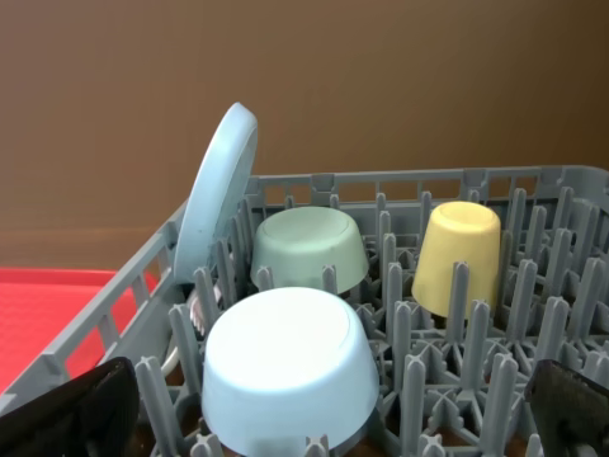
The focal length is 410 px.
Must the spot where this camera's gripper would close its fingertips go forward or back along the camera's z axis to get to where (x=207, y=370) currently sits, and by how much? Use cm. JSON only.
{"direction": "forward", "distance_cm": 15.4}

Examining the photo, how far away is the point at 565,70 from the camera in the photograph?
0.53 metres

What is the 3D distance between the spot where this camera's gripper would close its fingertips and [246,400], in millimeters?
150

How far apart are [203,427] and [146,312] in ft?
0.36

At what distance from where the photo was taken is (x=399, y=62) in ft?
1.78

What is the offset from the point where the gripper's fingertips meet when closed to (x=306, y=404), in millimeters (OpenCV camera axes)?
(-5, 61, 129)

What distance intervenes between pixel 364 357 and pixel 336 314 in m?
0.03

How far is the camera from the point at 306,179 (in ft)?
1.72

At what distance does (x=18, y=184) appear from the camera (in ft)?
2.20

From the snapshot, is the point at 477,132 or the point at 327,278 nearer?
the point at 327,278

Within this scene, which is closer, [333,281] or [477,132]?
[333,281]

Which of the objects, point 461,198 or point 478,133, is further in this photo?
point 478,133

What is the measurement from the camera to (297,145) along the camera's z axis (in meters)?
0.60

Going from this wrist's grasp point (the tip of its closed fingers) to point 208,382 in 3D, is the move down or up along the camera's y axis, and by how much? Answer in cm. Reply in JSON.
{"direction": "down", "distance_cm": 5.7}

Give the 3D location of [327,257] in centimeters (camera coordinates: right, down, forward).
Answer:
(2.2, 2.5, 36.3)

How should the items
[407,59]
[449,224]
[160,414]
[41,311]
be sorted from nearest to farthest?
[160,414]
[449,224]
[41,311]
[407,59]

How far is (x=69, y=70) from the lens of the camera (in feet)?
1.94

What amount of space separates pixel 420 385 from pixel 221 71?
488 millimetres

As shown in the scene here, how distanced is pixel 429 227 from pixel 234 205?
177mm

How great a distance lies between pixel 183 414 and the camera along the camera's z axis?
319mm

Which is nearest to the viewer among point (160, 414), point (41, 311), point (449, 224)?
point (160, 414)

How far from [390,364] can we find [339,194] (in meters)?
0.27

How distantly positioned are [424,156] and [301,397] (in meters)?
0.46

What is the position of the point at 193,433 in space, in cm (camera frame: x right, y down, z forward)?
(-7.6, 14.2, 29.1)

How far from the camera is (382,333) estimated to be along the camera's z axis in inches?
15.10

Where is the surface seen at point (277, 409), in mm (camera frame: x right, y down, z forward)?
(-14, 97, 223)

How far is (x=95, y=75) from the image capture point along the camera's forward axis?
0.59 metres
